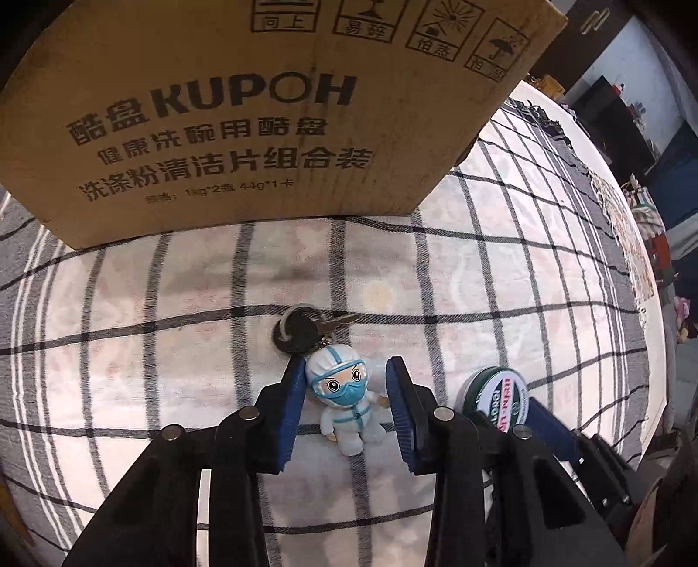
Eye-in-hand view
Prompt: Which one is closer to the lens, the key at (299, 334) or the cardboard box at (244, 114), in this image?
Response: the cardboard box

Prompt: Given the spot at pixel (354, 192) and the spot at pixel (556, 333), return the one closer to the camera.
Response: the spot at pixel (354, 192)

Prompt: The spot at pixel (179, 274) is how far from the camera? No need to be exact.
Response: about 126mm

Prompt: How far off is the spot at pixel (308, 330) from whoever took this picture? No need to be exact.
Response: about 127mm

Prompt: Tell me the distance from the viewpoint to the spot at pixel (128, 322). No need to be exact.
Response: about 112mm

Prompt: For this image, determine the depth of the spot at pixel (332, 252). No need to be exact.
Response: about 147mm

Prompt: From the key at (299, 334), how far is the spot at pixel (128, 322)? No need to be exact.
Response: about 99mm

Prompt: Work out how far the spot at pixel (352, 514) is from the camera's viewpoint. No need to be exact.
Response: about 109mm

